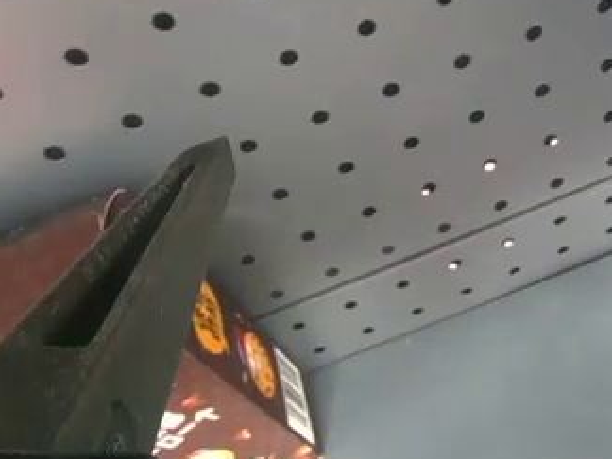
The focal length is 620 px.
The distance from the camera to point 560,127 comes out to 22.5 cm.
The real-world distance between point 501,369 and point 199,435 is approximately 13.5 cm.
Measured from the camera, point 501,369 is 27.8 cm away.
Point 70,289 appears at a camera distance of 9.6 cm.
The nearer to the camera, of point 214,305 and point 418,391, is point 214,305.
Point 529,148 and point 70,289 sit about 18.5 cm from each other.
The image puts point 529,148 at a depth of 23.1 cm.
